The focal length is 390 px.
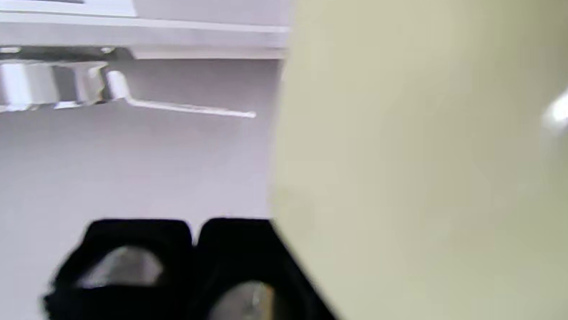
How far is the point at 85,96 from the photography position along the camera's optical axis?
1.070ft

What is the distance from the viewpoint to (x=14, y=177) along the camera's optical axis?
0.281 m

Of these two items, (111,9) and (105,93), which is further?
(111,9)

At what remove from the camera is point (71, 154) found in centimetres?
30.3

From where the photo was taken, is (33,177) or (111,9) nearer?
(33,177)

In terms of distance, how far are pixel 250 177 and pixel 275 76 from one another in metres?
0.125

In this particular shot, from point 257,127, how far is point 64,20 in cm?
18.9

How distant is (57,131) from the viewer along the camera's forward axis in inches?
12.06

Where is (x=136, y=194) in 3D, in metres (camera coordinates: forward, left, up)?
(0.310, 0.115, -0.027)

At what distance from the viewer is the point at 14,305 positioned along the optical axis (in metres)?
0.249

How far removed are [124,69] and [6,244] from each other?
17.0cm

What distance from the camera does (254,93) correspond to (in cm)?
40.0

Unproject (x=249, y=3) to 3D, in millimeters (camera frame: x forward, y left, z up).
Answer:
(456, 38, 176)

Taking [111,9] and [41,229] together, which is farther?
[111,9]

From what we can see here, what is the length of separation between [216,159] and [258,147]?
44 millimetres

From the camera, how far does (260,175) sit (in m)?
0.362

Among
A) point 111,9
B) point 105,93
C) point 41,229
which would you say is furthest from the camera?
point 111,9

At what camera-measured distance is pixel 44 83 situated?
12.42 inches

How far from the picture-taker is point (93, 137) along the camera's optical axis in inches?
12.42

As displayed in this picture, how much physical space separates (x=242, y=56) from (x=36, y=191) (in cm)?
22.8

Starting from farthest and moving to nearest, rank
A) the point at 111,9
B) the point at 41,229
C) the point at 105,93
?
the point at 111,9
the point at 105,93
the point at 41,229

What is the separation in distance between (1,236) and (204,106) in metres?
0.186

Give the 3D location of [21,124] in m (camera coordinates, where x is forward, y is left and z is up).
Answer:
(0.298, 0.195, 0.025)
